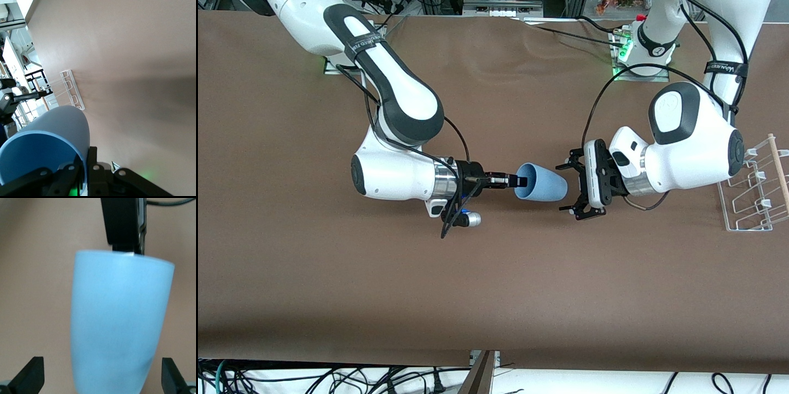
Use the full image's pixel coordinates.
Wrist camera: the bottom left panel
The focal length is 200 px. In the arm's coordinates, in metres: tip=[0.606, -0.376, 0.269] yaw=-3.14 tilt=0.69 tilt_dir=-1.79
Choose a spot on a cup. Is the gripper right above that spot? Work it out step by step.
Cup: pixel (120, 334)
Going straight down, the gripper lands at: (103, 360)
Error right in the image ≈ 0.008 m
Error up in the image ≈ 0.010 m
Image right, in the arm's axes = (cos(yaw), sin(yaw)) = (cos(-3.14), sin(-3.14)) = (-1.000, -0.002)
Image up, in the arm's axes = (-sin(yaw), cos(yaw)) = (0.002, -1.000)
Move = error right * image right + error up * image up = 0.008 * (-1.000, -0.002) + 0.010 * (0.002, -1.000) = (-0.008, -0.010) m
New position = tip + move = (0.606, -0.376) + (-0.008, -0.010) = (0.598, -0.386) m
Distance to move = sqrt((-0.008)^2 + (-0.010)^2) = 0.013 m
Lined up (within 0.02 m)? 0.013 < 0.02, so yes
